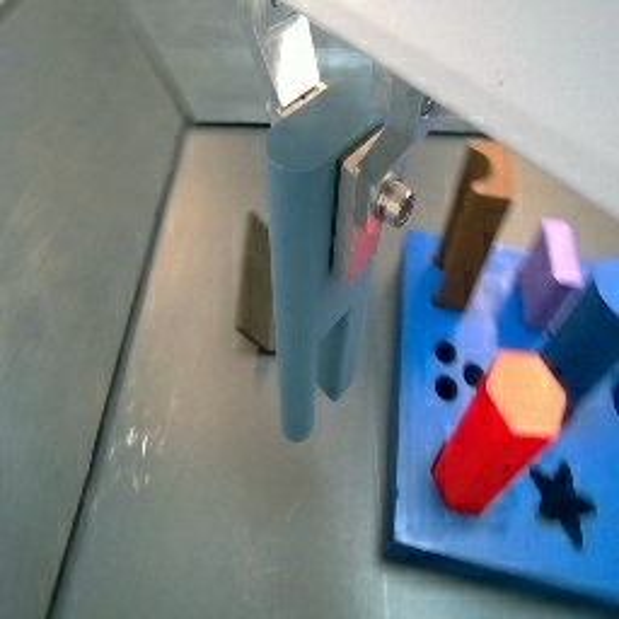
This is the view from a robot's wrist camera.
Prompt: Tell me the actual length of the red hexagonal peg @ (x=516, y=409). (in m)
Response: It measures roughly 0.102 metres.

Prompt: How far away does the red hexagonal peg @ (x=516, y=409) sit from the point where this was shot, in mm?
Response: I'd say 190 millimetres.

